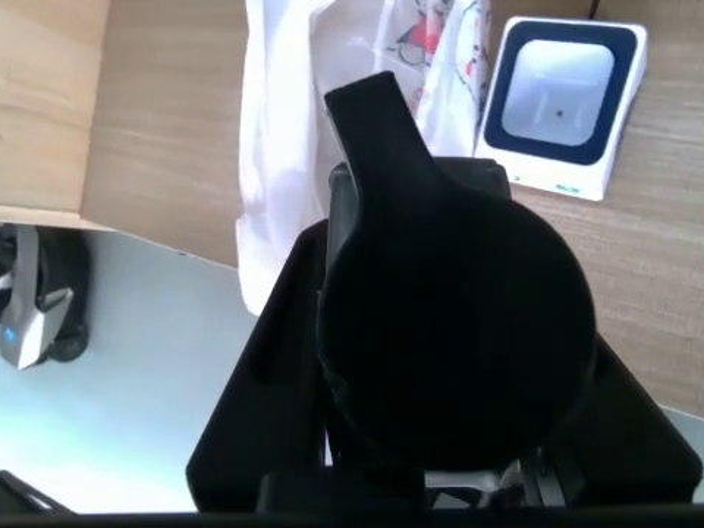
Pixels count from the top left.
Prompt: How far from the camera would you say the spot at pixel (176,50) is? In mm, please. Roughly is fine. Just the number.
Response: 583

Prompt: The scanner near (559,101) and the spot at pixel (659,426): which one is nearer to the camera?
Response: spot at pixel (659,426)

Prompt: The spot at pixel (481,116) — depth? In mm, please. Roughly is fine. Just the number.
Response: 346

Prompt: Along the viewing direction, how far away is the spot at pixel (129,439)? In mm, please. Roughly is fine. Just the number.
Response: 1673

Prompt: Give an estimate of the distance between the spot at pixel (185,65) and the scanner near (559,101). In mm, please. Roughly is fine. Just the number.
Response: 446

